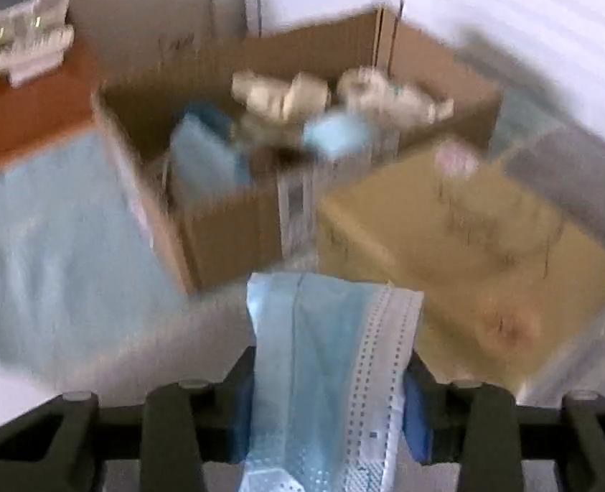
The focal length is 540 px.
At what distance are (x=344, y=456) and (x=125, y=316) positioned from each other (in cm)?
20.1

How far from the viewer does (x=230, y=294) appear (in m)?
0.293

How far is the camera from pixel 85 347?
27.1 centimetres

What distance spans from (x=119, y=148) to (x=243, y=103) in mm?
117

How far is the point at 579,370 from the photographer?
249 millimetres

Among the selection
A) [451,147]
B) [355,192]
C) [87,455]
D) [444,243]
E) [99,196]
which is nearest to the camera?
[87,455]

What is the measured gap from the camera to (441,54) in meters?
0.344

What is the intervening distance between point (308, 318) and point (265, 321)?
0.011 m

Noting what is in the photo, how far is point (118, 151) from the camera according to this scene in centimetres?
28.3

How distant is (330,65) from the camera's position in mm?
391

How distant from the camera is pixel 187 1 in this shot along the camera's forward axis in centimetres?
91.3

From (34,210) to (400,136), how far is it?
25.0 centimetres

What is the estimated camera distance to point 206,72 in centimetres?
34.2

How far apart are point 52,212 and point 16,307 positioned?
0.257 ft

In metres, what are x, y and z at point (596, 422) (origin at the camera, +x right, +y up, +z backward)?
(0.051, -0.031, -0.080)

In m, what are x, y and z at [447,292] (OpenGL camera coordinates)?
(0.059, -0.019, -0.214)

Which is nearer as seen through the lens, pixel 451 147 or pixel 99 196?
pixel 451 147

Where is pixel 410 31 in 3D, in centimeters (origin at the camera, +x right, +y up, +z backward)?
(7.7, 15.6, -36.3)

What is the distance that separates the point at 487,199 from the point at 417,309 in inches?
5.34

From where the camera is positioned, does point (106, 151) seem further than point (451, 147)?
Yes

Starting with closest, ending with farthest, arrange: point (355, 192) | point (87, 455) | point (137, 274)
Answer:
point (87, 455) < point (355, 192) < point (137, 274)

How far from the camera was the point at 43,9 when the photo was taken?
674 millimetres

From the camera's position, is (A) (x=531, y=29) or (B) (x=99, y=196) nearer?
(B) (x=99, y=196)
